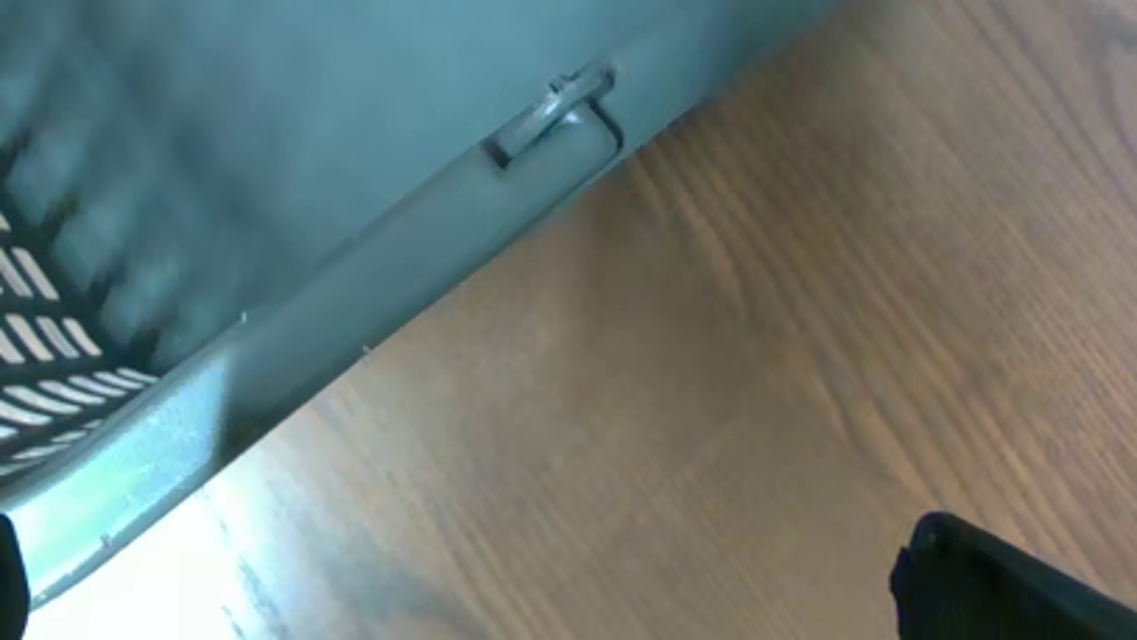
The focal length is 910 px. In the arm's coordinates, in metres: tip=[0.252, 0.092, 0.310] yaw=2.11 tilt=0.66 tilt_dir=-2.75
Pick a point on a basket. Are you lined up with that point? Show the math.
Basket: pixel (90, 51)
Spot straight below the gripper: (376, 460)
Offset right in the image ≈ -0.140 m
Offset up in the image ≈ 0.189 m
Image right, in the arm's axes = (cos(yaw), sin(yaw)) = (cos(2.11), sin(2.11)) = (-0.513, 0.858)
Image up, in the arm's axes = (-sin(yaw), cos(yaw)) = (-0.858, -0.513)
Move = offset right × image right + offset up × image up = -0.140 × (-0.513, 0.858) + 0.189 × (-0.858, -0.513) = (-0.090, -0.217) m
New position = tip + move = (0.252, 0.092) + (-0.090, -0.217) = (0.162, -0.125) m
Length of the move = √((-0.090)² + (-0.217)²) = 0.235 m
Lined up (within 0.02 m)? 0.235 ≥ 0.02, so no
